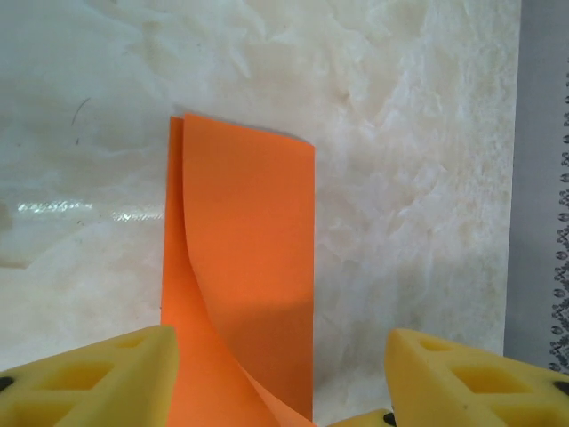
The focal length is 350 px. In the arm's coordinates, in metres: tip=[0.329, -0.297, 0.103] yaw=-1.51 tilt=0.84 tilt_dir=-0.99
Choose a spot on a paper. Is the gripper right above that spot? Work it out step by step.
Paper: at (253, 267)
Where the gripper would land: (144, 281)
Gap right in the image ≈ 0.060 m
Gap up in the image ≈ -0.002 m
Image right, in the arm's axes = (cos(yaw), sin(yaw)) = (cos(-1.51), sin(-1.51)) = (0.061, -0.998)
Image up, in the arm's axes = (-sin(yaw), cos(yaw)) = (0.998, 0.061)
Move = gap right · image right + gap up · image up = 0.060 · (0.061, -0.998) + (-0.002) · (0.998, 0.061) = (0.002, -0.060) m
New position = tip + move = (0.329, -0.297) + (0.002, -0.060) = (0.331, -0.357) m
Distance to move = √(0.002² + (-0.060)²) = 0.060 m
Lined up (within 0.02 m)? 0.060 ≥ 0.02, so no
